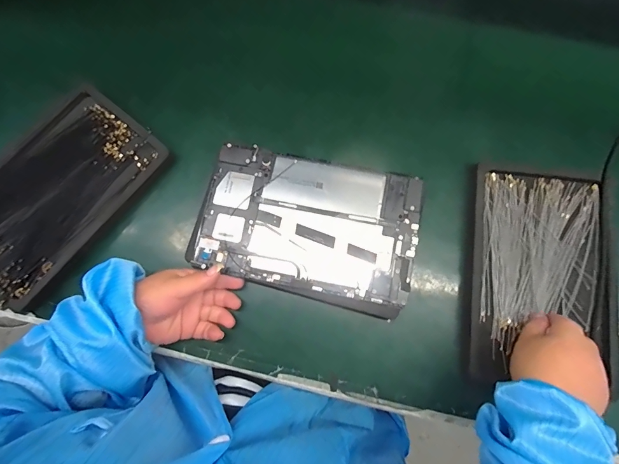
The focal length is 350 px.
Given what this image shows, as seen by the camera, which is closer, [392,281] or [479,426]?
[479,426]

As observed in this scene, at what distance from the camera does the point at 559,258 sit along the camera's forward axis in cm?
39.9

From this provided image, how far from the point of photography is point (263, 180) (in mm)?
410

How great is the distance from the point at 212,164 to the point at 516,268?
1.267ft

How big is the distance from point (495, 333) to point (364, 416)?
0.603 feet

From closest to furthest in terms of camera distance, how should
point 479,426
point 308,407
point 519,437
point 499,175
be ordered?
point 519,437 → point 479,426 → point 308,407 → point 499,175

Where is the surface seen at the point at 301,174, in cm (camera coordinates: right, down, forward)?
(-0.9, -6.7, 41.2)

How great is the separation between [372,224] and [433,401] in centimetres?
20.7

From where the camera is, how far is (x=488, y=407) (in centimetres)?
31.6

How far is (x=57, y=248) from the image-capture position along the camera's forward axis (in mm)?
413

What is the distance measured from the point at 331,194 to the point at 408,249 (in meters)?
0.106

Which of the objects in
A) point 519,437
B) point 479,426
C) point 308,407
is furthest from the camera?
point 308,407

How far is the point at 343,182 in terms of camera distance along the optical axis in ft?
1.343

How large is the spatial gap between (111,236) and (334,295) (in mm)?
280

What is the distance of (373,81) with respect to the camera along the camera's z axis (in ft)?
1.585

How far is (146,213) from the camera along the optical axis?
44.5 cm

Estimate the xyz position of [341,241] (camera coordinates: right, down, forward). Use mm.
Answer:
(36, 10, 395)

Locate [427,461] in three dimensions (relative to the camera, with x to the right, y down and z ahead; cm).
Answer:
(32.4, 63.2, 97.6)

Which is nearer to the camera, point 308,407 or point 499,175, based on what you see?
point 308,407

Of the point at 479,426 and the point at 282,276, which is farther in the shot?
the point at 282,276

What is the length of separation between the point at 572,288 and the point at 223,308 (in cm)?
38.8

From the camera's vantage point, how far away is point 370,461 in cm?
36.8

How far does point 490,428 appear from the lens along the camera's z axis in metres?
0.295
